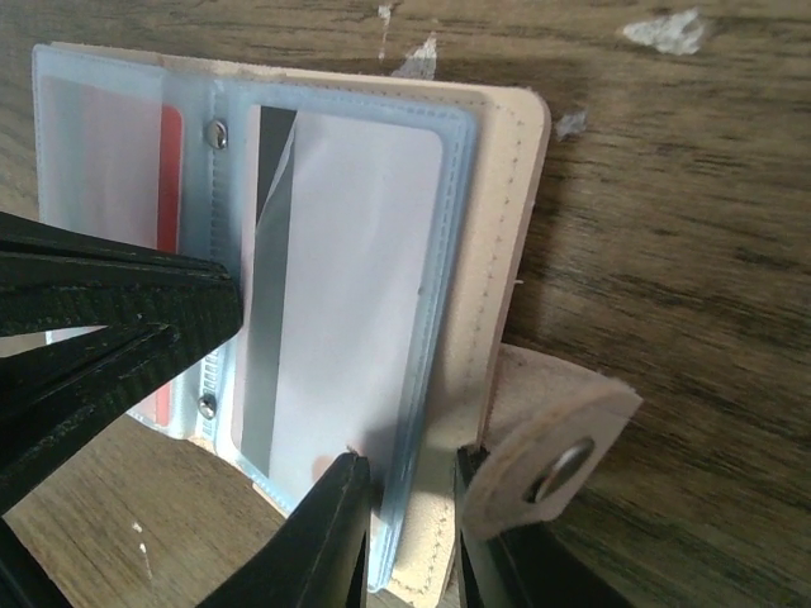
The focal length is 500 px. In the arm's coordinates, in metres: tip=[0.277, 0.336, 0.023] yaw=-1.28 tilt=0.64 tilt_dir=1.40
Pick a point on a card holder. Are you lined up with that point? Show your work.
Card holder: pixel (325, 195)
Going straight down, the gripper lands at: (411, 482)
Offset right in the picture ≈ -0.017 m
Offset up in the picture ≈ 0.054 m
Picture right, in the arm's axes = (cos(yaw), sin(yaw)) = (cos(-1.28), sin(-1.28)) = (0.287, -0.958)
Picture up, in the arm's axes = (-sin(yaw), cos(yaw)) = (0.958, 0.287)
Move = offset right * picture right + offset up * picture up = -0.017 * (0.287, -0.958) + 0.054 * (0.958, 0.287) = (0.047, 0.032) m
New position = tip + move = (0.277, 0.336) + (0.047, 0.032) = (0.324, 0.368) m
Distance to move = sqrt(0.047^2 + 0.032^2) = 0.057 m
Lined up (within 0.02 m)? 0.057 >= 0.02, so no
